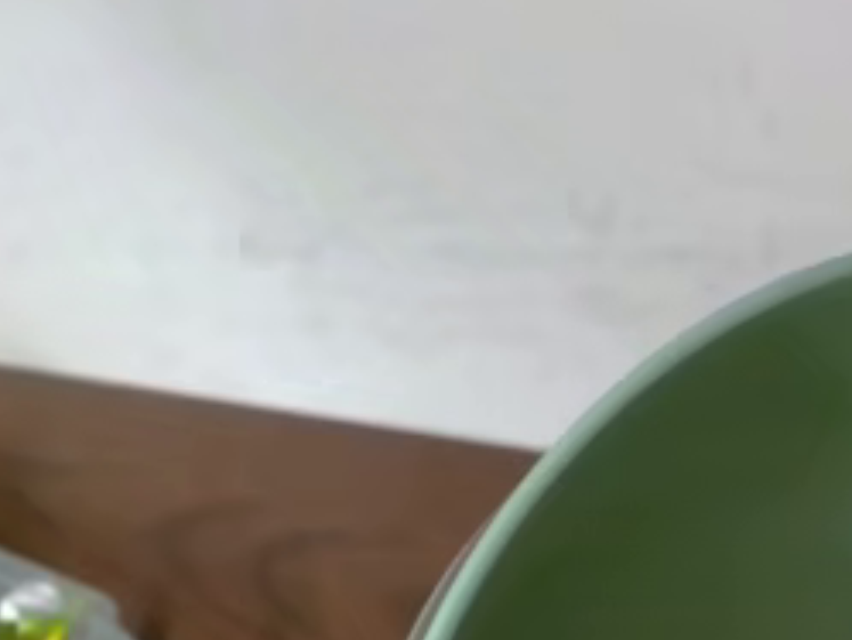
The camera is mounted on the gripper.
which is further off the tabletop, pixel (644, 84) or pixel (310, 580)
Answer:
Pixel (644, 84)
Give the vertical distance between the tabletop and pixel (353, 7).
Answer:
10.4 inches
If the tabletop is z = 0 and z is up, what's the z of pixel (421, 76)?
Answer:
9.2 inches
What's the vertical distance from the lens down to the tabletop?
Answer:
16.3 inches
